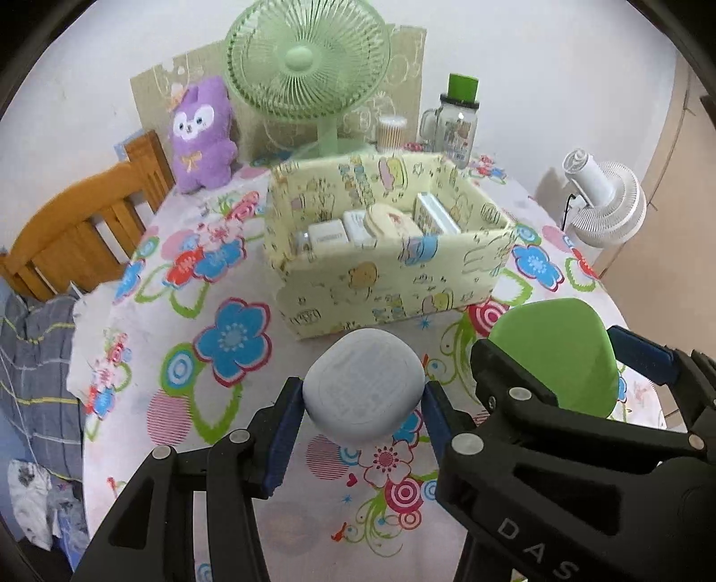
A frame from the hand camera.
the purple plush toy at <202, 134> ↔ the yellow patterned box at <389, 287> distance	43.3 centimetres
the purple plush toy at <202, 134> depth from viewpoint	33.9 centimetres
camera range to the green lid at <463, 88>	32.1 centimetres
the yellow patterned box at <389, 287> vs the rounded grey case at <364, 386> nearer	The rounded grey case
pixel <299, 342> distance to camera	24.3 centimetres
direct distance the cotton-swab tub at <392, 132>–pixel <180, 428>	54.6 centimetres
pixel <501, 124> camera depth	49.4 centimetres
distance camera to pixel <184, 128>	32.5 centimetres
